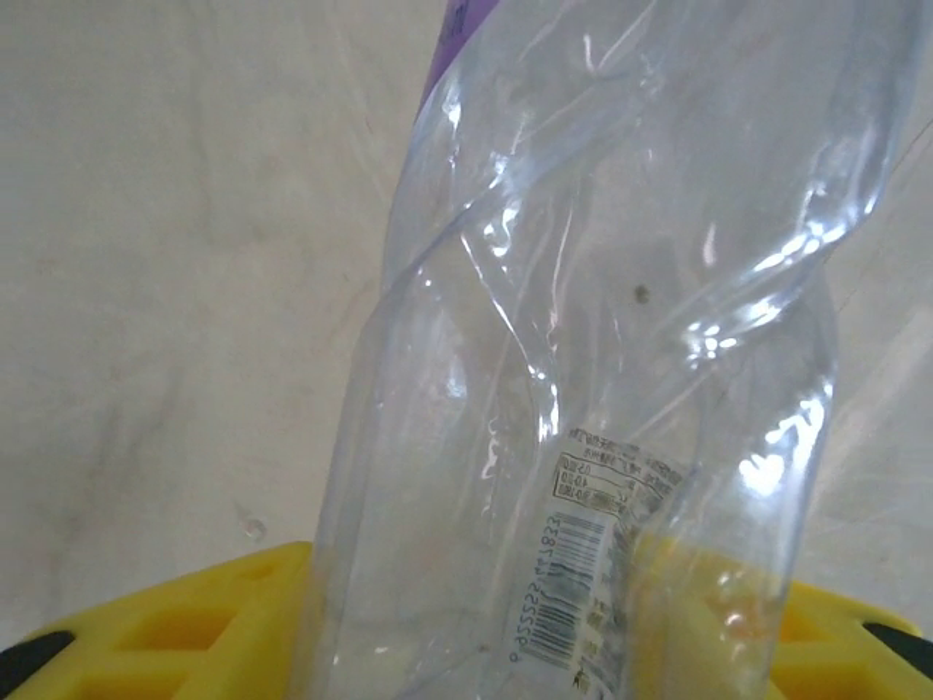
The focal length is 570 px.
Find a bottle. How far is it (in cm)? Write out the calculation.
Position in the image: (585, 423)
Edge pixels: (382, 291), (831, 401)
Size in pixels = √((831 − 382)² + (401 − 291)²) = 462 px
Actual size ≈ 10.3 cm
Distance from the camera = focal length × actual size ÷ size in pixels = 570 × 10.3 ÷ 462 = 12.7 cm
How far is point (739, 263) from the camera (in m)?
0.127
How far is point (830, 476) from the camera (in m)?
0.117
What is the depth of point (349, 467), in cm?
13.5
